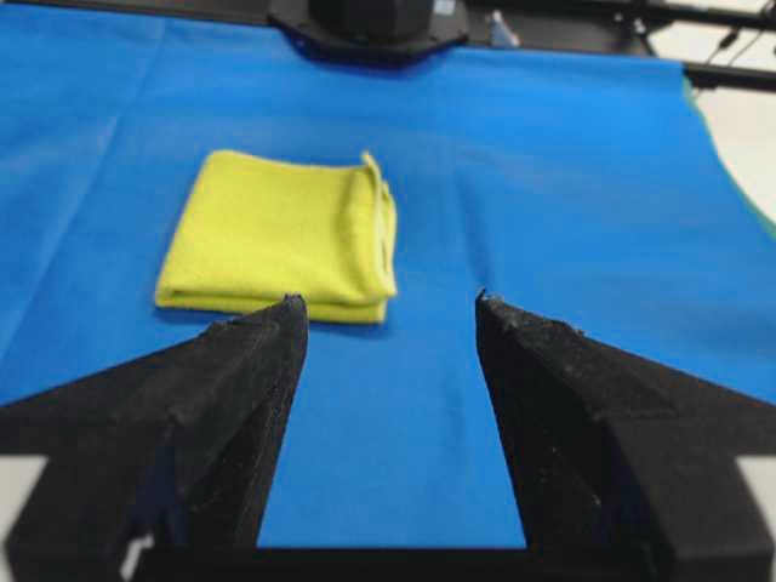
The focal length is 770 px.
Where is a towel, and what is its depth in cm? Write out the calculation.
Pixel: (285, 234)
Edges: (176, 227), (395, 240)
Apparent span = sqrt((395 - 176)**2 + (240 - 227)**2) = 219 px
Physical span ~ 14.7 cm
Depth = focal length * physical span / apparent span = 770 * 14.7 / 219 = 51.7 cm
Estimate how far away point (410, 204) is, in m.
0.581
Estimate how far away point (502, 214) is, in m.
0.583
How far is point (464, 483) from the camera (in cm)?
40.1
